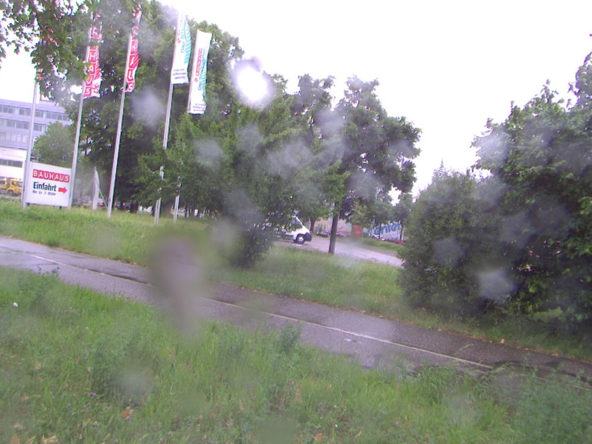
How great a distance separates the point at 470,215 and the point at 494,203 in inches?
28.0

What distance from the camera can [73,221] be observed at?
69.1 feet

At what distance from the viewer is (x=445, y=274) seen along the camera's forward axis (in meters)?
9.46

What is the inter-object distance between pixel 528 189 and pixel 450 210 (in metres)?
1.50

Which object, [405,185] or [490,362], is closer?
[490,362]

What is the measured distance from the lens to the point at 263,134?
12911mm

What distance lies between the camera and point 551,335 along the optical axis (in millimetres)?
8832

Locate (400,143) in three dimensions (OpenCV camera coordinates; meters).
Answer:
(3.95, -2.85, 19.46)

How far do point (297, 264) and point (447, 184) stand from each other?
658 centimetres

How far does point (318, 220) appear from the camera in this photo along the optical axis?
509 inches

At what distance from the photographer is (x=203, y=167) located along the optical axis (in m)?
11.3

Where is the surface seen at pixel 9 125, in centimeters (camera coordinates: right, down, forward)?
(-432, -140, 756)

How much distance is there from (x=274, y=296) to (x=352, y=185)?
866 cm

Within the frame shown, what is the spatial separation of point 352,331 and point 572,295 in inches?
150

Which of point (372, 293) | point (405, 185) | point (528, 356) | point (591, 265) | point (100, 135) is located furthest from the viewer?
point (100, 135)

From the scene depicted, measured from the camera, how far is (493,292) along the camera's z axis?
9.11m

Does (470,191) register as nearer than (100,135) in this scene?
Yes

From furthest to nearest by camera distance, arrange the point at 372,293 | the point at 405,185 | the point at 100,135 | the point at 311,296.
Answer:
1. the point at 100,135
2. the point at 405,185
3. the point at 372,293
4. the point at 311,296

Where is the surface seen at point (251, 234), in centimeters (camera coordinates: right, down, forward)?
(-120, 34, 1360)

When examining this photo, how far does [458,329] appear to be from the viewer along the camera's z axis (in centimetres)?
891

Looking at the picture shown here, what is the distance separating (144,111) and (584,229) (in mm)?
42983

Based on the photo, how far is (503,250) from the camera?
364 inches

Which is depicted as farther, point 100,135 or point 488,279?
point 100,135
